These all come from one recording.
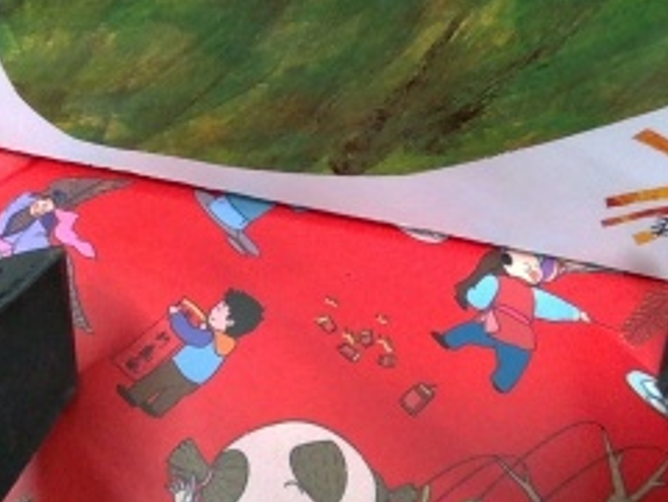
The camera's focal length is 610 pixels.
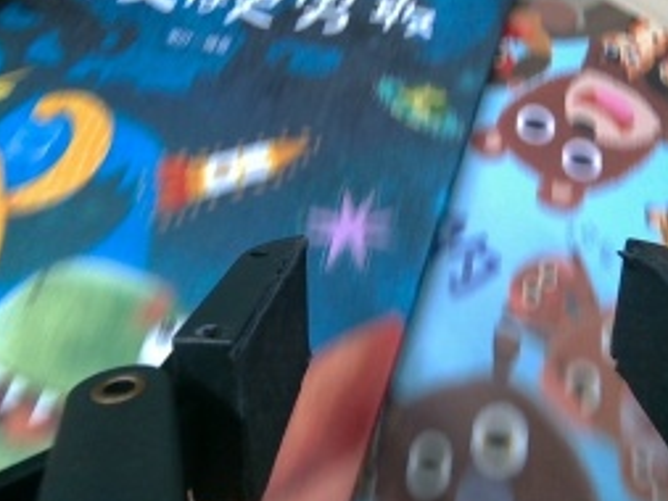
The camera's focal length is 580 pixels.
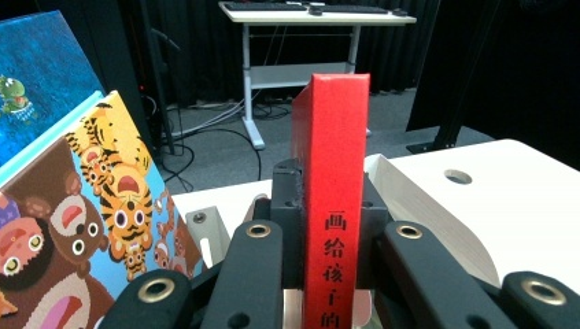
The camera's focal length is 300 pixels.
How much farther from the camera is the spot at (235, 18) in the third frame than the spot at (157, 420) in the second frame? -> 139cm.
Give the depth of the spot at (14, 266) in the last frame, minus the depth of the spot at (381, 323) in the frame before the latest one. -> -5cm.
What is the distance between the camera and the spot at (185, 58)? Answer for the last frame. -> About 204cm.
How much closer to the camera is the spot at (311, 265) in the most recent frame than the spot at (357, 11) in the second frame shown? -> 12cm.
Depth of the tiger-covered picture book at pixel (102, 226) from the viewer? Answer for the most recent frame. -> About 13cm.
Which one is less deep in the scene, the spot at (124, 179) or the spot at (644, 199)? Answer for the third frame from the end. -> The spot at (644, 199).
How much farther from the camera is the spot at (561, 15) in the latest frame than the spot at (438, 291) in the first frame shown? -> 111cm.
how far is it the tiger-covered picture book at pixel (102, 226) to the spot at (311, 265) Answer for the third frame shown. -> About 10cm.
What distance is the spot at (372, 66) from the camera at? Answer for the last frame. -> About 255cm.
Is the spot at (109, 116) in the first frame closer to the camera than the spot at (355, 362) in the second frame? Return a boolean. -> True
